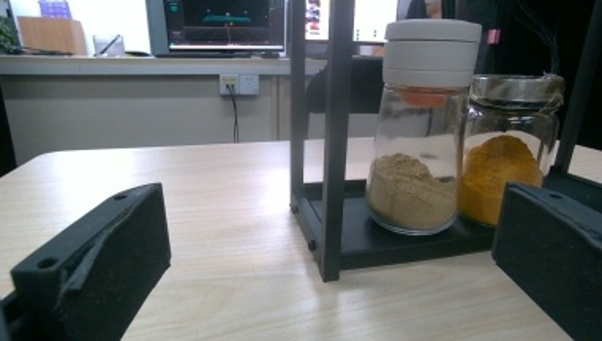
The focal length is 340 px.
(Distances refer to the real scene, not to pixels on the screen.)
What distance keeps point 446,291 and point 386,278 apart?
1.51 inches

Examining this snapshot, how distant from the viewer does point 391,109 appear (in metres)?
0.263

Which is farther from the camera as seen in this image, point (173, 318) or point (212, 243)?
point (212, 243)

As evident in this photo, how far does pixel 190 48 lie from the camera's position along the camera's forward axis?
1758 millimetres

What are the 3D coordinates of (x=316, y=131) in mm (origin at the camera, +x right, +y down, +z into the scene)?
(74, -181, 1624)

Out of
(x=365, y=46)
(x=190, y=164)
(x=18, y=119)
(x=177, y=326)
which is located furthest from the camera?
(x=365, y=46)

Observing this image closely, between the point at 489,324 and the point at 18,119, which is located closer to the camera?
the point at 489,324

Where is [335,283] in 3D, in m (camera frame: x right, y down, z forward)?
(0.023, 0.075, 0.226)

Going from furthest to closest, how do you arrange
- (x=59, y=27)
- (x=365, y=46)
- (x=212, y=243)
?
(x=59, y=27)
(x=365, y=46)
(x=212, y=243)

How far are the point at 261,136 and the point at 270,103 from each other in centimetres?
16.4

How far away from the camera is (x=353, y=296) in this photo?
0.693ft

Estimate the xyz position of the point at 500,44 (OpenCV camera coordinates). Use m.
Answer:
(0.814, -0.514, 1.412)

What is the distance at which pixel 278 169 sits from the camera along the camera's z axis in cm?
46.0

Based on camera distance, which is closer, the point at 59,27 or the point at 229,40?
the point at 229,40

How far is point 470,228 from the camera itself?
0.941 ft

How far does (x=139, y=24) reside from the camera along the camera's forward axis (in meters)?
3.297

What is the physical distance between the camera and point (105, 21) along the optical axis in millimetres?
3326

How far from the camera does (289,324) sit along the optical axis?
0.602ft

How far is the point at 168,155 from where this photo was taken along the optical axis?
1.673 ft

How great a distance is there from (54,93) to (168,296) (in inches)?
60.07

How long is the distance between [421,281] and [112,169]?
1.294 ft

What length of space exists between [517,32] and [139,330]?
171.8 cm

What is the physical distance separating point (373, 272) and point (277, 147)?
0.356 m
